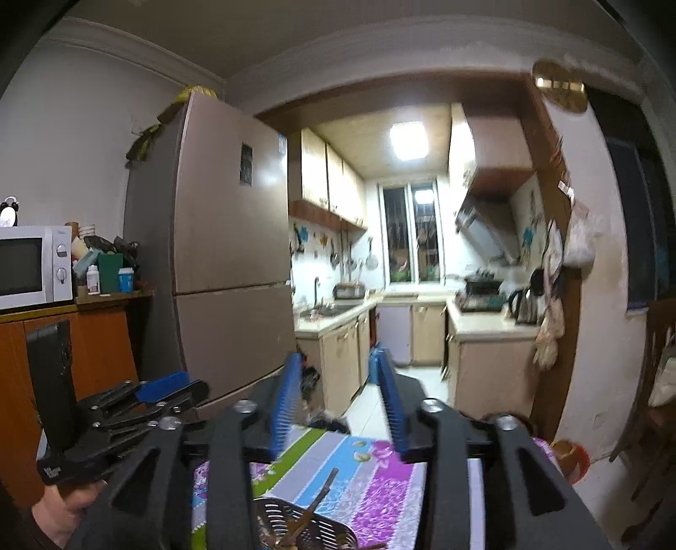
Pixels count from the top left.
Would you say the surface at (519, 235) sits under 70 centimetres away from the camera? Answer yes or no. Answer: No
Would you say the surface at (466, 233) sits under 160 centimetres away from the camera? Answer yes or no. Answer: No
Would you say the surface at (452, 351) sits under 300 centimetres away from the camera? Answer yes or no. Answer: Yes
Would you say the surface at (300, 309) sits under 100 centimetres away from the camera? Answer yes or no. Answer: No
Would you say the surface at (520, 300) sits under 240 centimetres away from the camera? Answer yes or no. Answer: Yes
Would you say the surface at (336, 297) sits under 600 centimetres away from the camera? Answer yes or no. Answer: Yes
